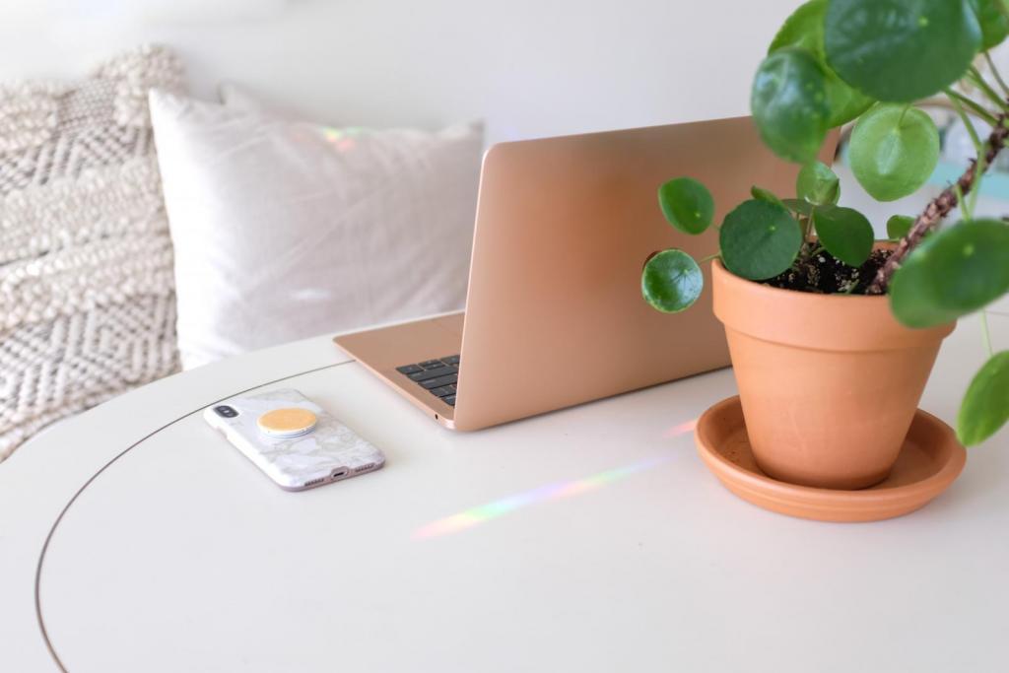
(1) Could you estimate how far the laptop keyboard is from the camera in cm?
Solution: 122.5
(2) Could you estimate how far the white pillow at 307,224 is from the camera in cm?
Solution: 164.8
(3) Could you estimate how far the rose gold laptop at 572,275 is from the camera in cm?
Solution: 110.8
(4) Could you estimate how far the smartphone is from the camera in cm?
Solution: 110.8
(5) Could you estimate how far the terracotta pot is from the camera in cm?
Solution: 98.7
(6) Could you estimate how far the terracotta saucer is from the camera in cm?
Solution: 100.0
